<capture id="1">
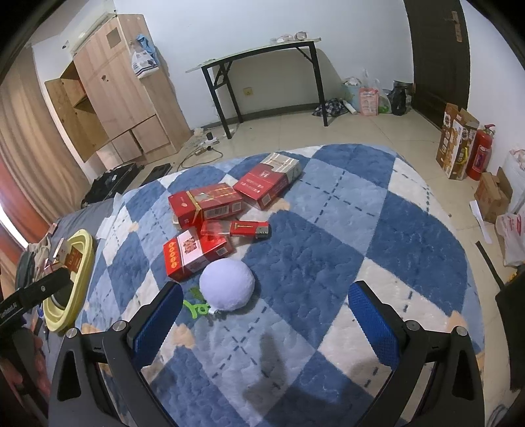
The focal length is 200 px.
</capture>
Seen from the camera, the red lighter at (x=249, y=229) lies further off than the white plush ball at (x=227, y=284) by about 2 in.
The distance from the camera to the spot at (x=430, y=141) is 40 in.
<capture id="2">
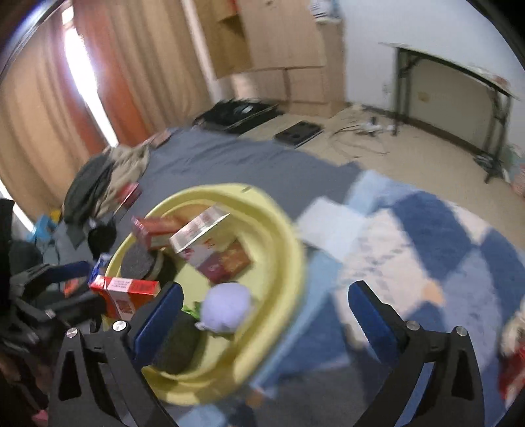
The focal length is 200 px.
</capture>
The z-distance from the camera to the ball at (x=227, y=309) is 6 in.
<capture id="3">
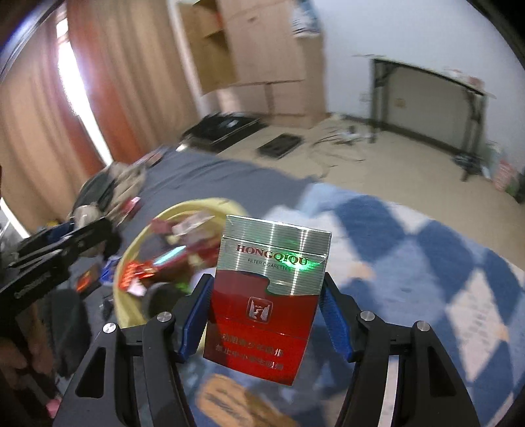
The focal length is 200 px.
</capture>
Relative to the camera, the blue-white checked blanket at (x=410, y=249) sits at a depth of 9 in.
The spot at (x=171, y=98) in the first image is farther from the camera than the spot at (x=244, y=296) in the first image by 54 in.
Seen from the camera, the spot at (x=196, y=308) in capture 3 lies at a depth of 3 in.
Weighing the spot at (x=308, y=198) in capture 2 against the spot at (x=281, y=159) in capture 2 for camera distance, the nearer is the spot at (x=308, y=198) in capture 2.
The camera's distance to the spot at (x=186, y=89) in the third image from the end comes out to 62 in.
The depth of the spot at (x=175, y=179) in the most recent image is 19 in.
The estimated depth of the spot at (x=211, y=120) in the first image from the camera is 73 in.
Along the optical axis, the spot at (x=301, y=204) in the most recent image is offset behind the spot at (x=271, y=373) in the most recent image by 10 in.
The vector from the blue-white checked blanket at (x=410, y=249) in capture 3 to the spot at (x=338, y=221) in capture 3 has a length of 5 in.
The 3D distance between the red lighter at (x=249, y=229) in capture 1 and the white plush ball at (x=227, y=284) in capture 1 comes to 3 in.
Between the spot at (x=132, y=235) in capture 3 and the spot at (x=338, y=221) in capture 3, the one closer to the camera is the spot at (x=338, y=221) in capture 3.
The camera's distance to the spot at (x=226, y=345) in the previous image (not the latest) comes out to 6 in.
